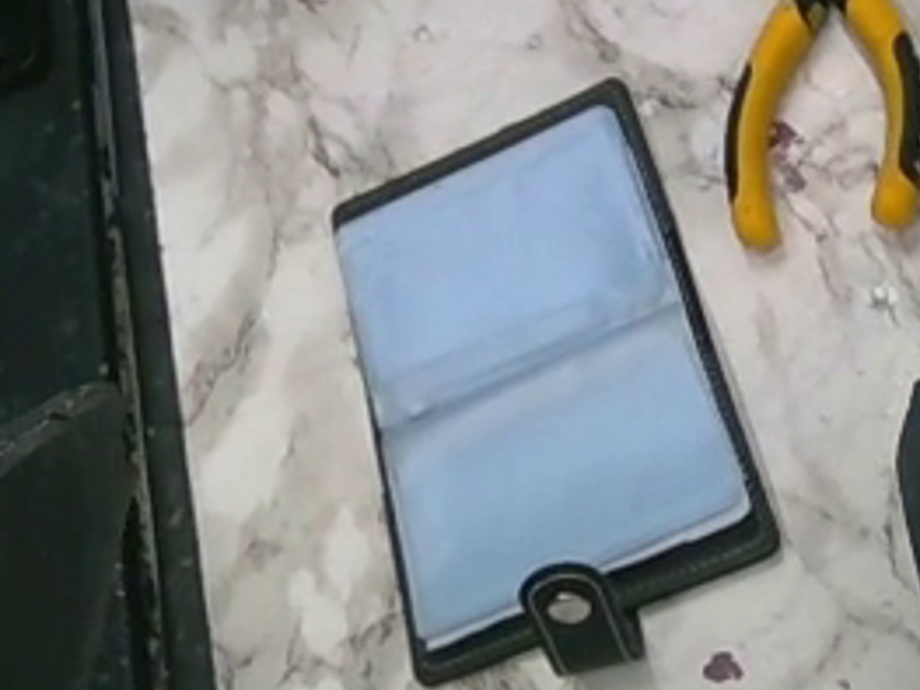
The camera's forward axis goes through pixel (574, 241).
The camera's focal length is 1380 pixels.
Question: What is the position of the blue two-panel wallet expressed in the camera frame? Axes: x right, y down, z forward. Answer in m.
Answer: (-0.002, 0.061, 0.371)

